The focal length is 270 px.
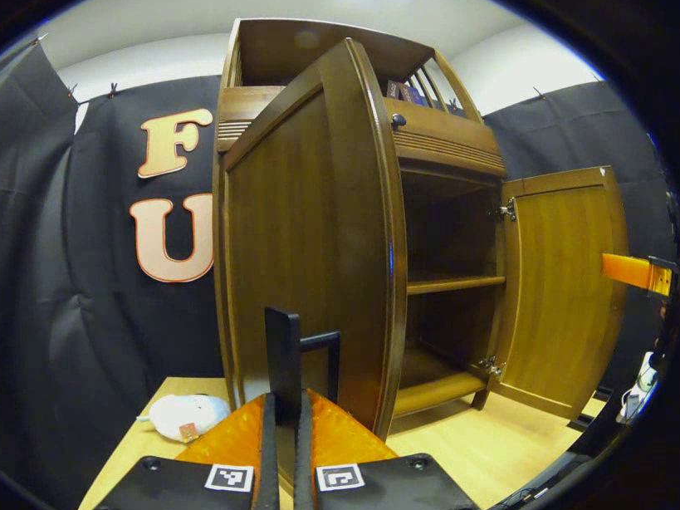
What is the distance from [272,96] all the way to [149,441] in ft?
2.509

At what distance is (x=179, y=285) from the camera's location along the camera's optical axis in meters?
0.708

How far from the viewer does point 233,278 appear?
0.315m

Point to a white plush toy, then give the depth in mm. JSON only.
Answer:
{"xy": [186, 416], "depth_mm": 370}

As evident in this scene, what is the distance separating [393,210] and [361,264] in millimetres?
36

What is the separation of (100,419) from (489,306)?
46.59 inches

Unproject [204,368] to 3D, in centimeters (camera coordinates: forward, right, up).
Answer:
(74.7, -44.9, -44.6)

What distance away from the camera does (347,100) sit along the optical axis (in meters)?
0.141

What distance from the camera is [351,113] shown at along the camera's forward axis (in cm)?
14.0

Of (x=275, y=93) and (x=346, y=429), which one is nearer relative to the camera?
(x=346, y=429)

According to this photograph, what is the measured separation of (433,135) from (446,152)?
38 mm

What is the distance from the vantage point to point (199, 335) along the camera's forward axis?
73.7 centimetres

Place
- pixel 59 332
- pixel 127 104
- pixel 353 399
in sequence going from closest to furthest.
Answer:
pixel 353 399, pixel 59 332, pixel 127 104

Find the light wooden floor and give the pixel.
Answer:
(480, 450)

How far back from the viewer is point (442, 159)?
0.401 metres

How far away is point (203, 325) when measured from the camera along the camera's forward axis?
0.739m

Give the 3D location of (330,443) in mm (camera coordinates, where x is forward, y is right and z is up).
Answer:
(79, 1, -82)

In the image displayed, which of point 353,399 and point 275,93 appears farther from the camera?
point 275,93

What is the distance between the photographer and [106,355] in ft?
1.833
